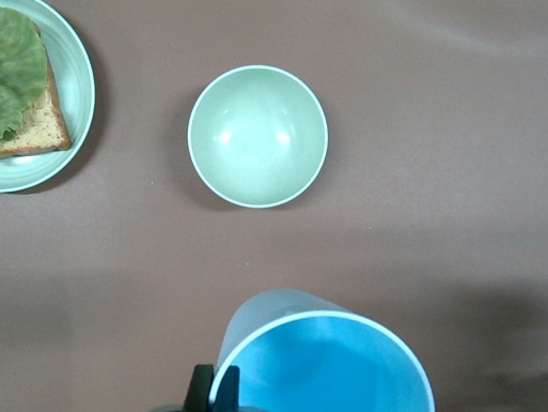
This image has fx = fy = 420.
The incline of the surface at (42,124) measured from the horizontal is 1°.
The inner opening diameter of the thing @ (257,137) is 127 millimetres.
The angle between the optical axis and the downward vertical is 9°.
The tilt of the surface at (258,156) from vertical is 87°.
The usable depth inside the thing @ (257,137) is 44 millimetres.
